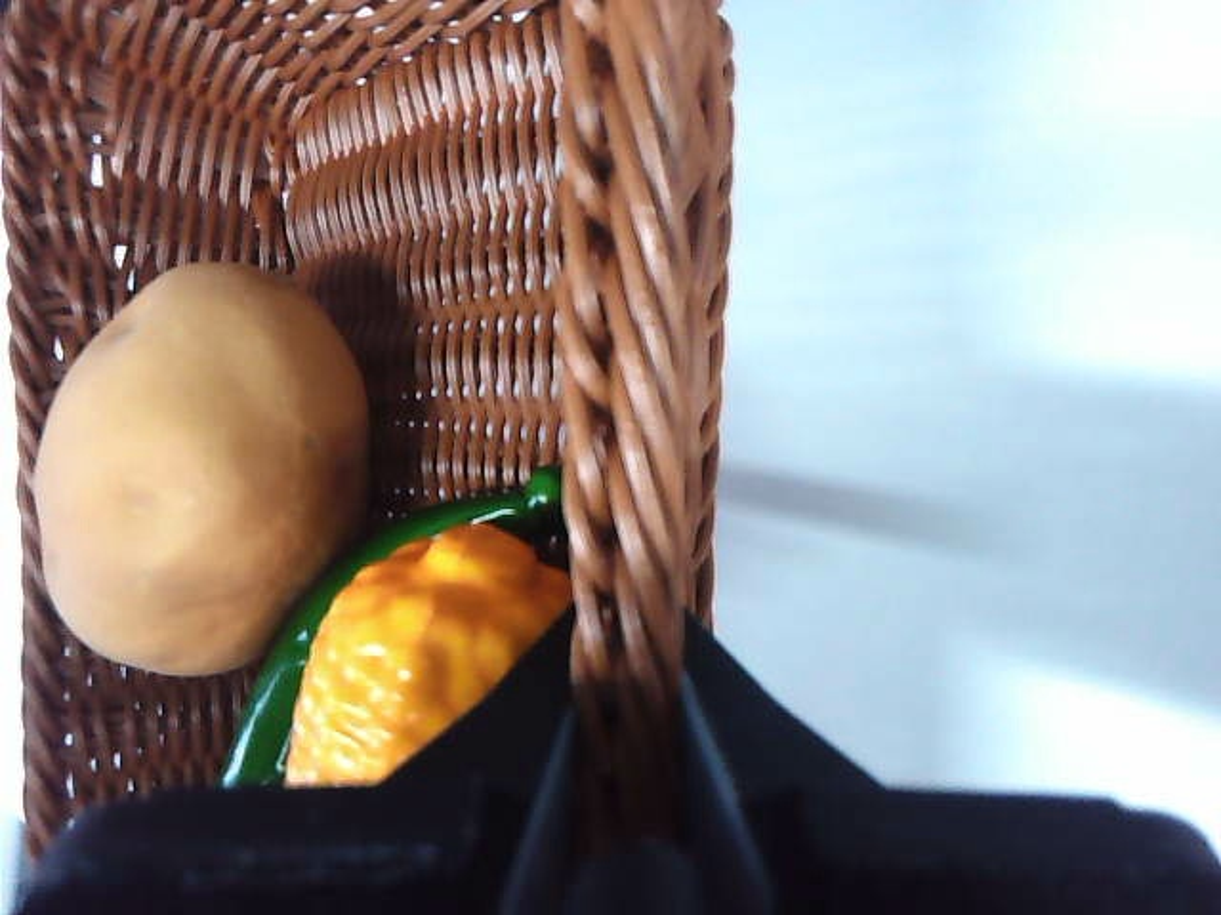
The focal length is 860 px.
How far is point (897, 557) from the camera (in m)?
0.22
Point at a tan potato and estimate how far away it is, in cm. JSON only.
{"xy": [201, 467], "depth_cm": 16.6}
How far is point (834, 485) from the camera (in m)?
0.23
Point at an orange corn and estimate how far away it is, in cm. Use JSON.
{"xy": [418, 658], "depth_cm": 13.8}
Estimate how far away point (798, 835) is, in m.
0.06
